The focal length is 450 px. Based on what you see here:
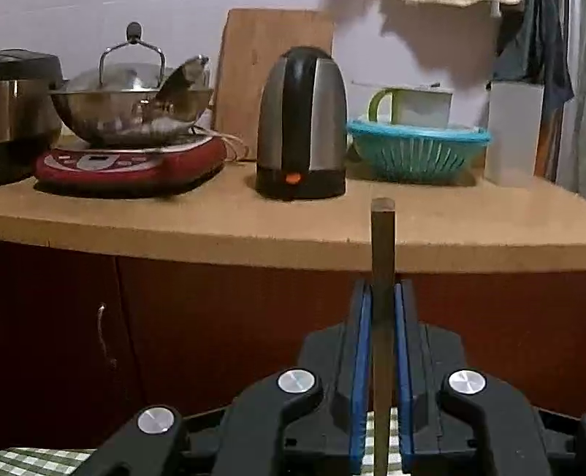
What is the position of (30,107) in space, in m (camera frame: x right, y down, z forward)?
(-0.519, -0.225, 0.736)

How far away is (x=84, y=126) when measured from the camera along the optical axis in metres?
0.71

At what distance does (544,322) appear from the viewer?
55.8 centimetres

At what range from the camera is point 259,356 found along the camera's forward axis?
598 mm

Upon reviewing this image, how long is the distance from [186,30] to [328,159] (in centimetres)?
59.2

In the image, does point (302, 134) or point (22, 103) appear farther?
point (22, 103)

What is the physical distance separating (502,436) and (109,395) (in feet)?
2.31

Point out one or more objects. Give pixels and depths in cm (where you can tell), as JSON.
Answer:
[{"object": "upright wooden chopstick", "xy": [382, 414]}, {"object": "teal colander", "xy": [421, 151], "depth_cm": 77.6}, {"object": "kettle", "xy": [304, 122], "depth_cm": 64.4}, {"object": "wooden counter", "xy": [311, 231], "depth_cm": 55.2}]

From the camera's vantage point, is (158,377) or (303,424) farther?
(158,377)

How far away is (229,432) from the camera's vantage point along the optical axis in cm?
6.9

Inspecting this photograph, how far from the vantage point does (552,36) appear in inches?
32.71

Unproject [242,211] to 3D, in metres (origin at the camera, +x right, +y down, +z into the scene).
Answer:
(-0.071, -0.036, 0.623)

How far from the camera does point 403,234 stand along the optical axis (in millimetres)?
545

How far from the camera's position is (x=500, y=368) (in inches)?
23.15

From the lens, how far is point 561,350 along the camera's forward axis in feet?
1.89

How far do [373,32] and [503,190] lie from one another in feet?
1.61

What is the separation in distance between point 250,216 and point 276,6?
63.2 centimetres
